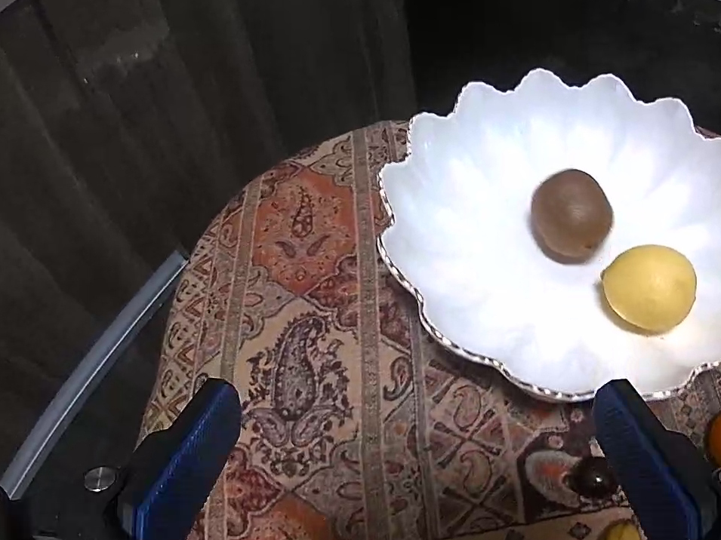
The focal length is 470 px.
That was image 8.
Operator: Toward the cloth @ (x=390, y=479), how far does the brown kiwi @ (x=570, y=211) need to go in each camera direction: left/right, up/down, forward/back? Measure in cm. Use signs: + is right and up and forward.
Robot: [-12.0, -16.5, -4.8]
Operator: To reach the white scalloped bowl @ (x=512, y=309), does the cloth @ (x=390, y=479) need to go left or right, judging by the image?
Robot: right
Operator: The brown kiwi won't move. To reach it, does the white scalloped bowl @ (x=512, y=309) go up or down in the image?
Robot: up
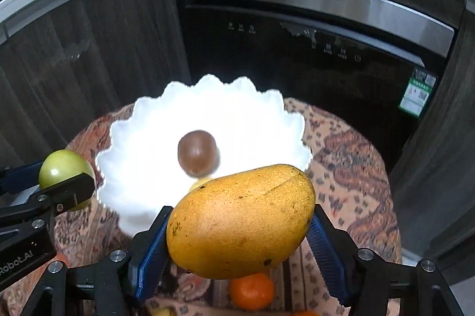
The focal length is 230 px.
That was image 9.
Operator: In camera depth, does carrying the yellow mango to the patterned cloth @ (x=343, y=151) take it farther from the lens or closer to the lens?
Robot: farther
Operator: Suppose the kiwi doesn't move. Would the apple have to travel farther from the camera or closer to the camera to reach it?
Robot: farther
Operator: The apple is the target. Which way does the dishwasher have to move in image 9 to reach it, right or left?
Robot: left
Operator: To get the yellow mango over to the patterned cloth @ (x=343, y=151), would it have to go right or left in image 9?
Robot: right
